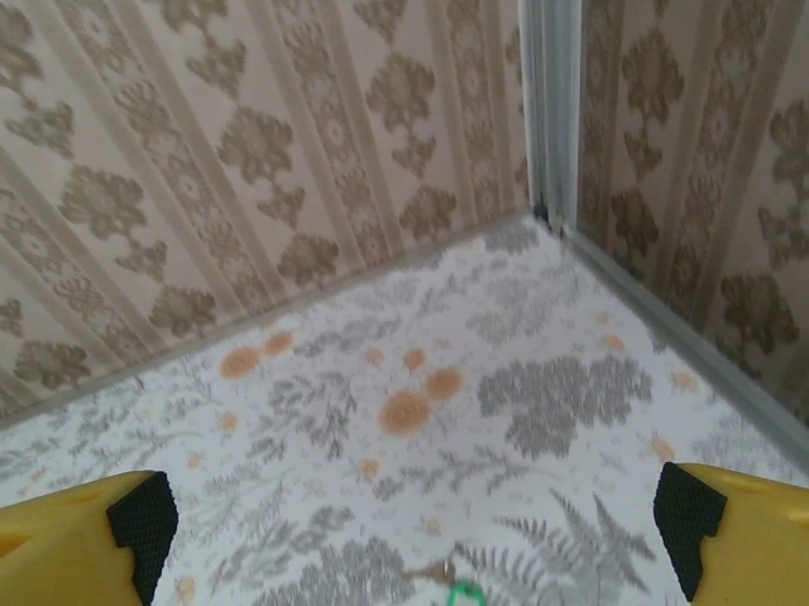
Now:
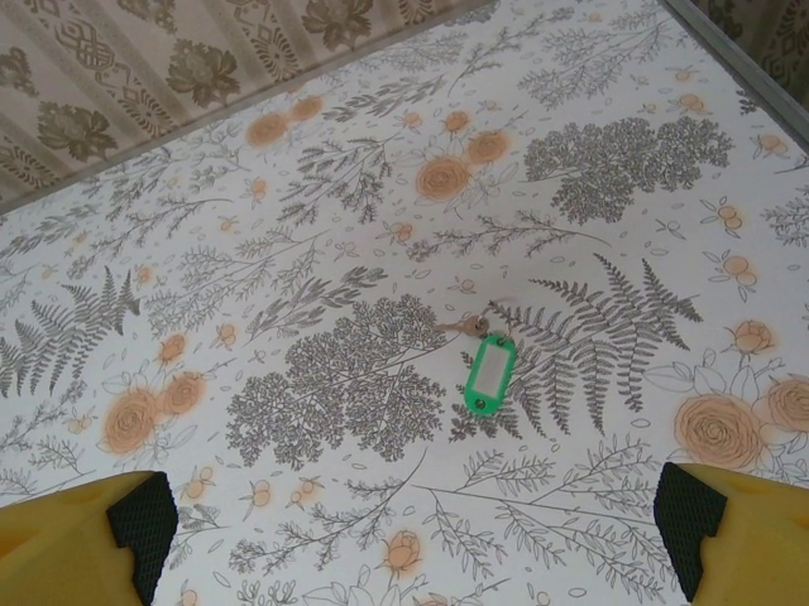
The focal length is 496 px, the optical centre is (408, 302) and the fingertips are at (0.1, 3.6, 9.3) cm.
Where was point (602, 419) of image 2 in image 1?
out of view
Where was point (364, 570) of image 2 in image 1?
out of view
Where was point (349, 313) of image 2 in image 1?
[316, 560]
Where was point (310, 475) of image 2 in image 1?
out of view
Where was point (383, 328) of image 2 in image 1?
[351, 578]
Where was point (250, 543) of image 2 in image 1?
out of view
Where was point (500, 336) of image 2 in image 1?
[468, 584]
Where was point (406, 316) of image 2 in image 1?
[374, 562]
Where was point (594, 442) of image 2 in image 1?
out of view
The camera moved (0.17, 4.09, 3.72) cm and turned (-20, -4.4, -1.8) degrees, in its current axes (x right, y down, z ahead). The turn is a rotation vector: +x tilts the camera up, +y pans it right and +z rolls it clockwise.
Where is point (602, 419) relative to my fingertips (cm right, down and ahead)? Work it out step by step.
In image 1: out of view, so can't triangulate
Estimated depth ≈ 26.6 cm
Right of the camera = (x - centre x) × depth / focal length = (602 - 408) × 26.6 / 496 = 10.4 cm
Down from the camera = (y - centre y) × depth / focal length = (419 - 302) × 26.6 / 496 = 6.3 cm
From the fingertips = (right, down, depth) - fingertips = (10.4, 6.3, 26.6) - (0.1, 3.6, 9.3) = (10.3, 2.7, 17.3) cm
If I closed now, would that point be between the fingertips? no
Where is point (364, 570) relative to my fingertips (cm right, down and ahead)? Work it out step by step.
In image 1: out of view, so can't triangulate
Estimated depth ≈ 26.3 cm
Right of the camera ≈ -2.3 cm
Down from the camera ≈ 14.4 cm
From the fingertips = (right, down, depth) - fingertips = (-2.3, 14.4, 26.3) - (0.1, 3.6, 9.3) = (-2.4, 10.8, 17.0) cm
If I closed now, would that point be between the fingertips? no
